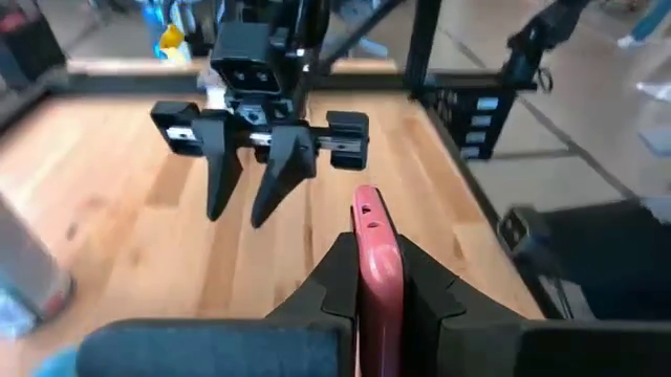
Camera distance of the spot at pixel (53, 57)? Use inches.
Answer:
Approx. 95.8 inches
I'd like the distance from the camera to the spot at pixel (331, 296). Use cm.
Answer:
Approx. 6.5 centimeters
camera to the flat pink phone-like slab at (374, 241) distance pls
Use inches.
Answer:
Approx. 3.4 inches
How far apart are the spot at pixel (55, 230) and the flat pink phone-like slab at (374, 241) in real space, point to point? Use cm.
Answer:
Approx. 48.1 centimeters
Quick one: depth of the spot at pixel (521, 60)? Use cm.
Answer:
Approx. 71.9 centimeters
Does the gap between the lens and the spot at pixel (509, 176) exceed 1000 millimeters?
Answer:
Yes
